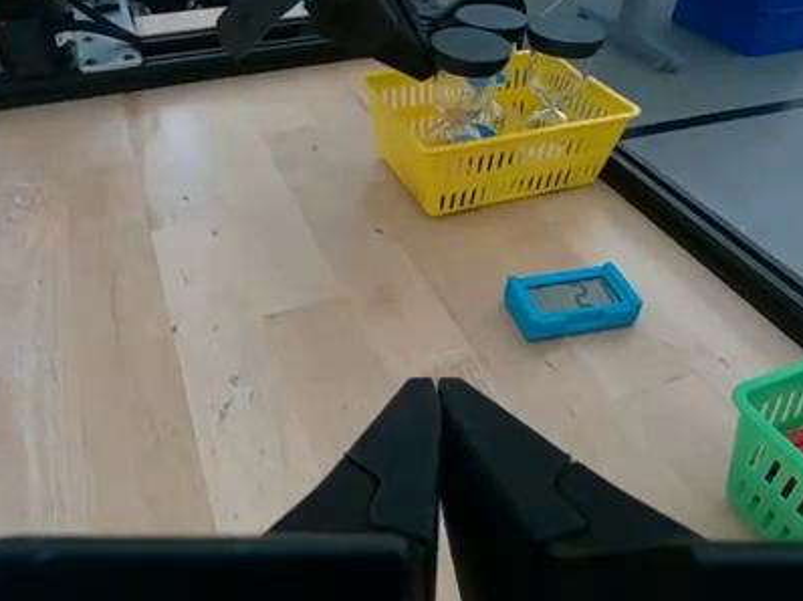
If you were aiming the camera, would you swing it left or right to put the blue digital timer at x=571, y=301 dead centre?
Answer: right
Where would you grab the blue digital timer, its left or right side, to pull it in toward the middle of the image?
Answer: left
